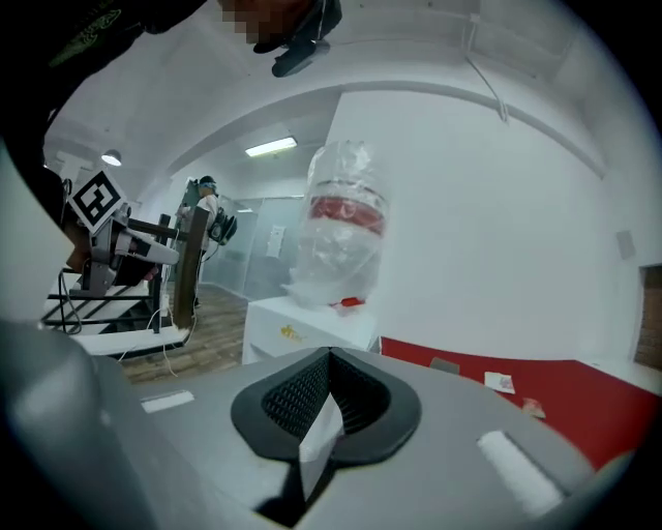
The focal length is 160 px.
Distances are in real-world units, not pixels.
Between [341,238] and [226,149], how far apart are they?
4.075 meters

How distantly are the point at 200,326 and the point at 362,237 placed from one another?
2121 mm

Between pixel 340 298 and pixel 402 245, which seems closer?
pixel 340 298

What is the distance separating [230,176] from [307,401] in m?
4.767

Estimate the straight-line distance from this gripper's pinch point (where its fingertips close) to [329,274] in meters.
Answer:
0.205

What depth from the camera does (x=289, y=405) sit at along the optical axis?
6.2 centimetres

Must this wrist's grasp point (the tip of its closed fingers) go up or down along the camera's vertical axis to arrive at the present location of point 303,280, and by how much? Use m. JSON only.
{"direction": "up", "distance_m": 0.032}

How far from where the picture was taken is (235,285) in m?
3.355

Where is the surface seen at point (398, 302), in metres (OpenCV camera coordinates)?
(0.250, 0.116, 0.529)

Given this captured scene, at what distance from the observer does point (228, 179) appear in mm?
3306

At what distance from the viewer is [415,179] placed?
1.780 feet

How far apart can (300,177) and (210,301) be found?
2955 millimetres

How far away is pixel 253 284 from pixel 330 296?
3.265 meters

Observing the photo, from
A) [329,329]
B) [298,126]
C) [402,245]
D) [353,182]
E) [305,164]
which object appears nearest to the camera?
[329,329]

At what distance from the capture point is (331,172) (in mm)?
338

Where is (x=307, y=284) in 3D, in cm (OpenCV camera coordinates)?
(-4.5, 3.0, 33.3)

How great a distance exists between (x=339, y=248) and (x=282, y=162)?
11.914 feet

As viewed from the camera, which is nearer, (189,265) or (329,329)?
(329,329)

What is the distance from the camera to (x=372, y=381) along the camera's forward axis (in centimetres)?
6.5

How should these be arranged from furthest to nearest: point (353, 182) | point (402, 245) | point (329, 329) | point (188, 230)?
point (188, 230) > point (402, 245) > point (353, 182) > point (329, 329)

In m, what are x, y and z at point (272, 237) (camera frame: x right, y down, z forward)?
(-1.160, -0.676, 3.110)

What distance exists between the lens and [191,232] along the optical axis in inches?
44.28

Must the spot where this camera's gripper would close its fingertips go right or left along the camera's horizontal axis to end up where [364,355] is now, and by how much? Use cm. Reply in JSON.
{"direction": "right", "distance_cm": 2.9}

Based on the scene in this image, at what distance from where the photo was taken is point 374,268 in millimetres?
345

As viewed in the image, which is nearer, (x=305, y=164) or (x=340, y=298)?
(x=340, y=298)

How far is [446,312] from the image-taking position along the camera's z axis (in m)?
0.471

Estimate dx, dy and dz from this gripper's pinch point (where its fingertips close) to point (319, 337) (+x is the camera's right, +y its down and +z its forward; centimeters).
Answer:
(-1.0, 6.7, 15.9)
